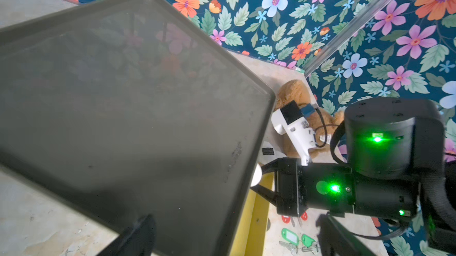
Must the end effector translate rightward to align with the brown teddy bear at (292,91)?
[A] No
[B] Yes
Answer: [B] Yes
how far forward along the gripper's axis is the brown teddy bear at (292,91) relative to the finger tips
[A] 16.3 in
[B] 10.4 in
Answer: [A] 16.3 in
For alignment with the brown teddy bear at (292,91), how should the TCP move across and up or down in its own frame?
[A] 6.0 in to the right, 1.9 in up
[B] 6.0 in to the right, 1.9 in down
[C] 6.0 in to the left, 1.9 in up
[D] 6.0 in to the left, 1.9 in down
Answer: [B] 6.0 in to the right, 1.9 in down
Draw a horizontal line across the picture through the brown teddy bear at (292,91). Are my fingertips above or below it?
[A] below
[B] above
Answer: [A] below
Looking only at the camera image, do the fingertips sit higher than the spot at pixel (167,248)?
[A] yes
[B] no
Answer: [A] yes
